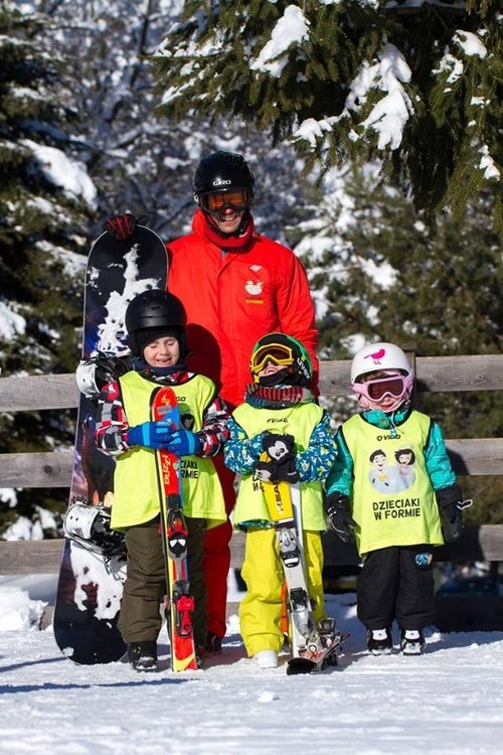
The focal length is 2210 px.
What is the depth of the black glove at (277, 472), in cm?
876.4
